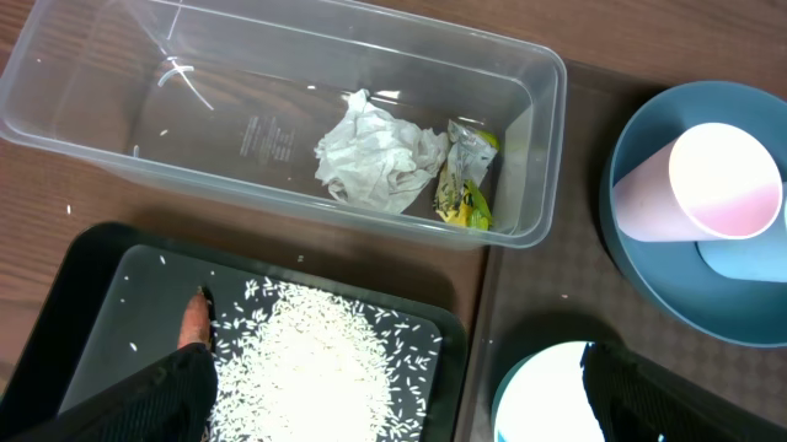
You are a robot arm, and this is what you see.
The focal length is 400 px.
[request] How far forward until the jaws are level with the blue plate at [733, 308]? Give it in cm.
[reply] About 18 cm.
[request] Give me the range from the camera to the light-blue cup at [750, 258]. Give it in cm.
[reply] About 28 cm.
[request] Which side of the fingers is the blue plate at [733, 308] on, and how far over? Give it in cm.
[reply] Right: 27 cm.
[request] From the jaws, how far left or right is the black tray at [91, 286]? Give it in cm.
[reply] Left: 21 cm.
[request] Tell me the distance from the viewpoint to the black tray at [91, 286]. Give it in cm.
[reply] About 28 cm.
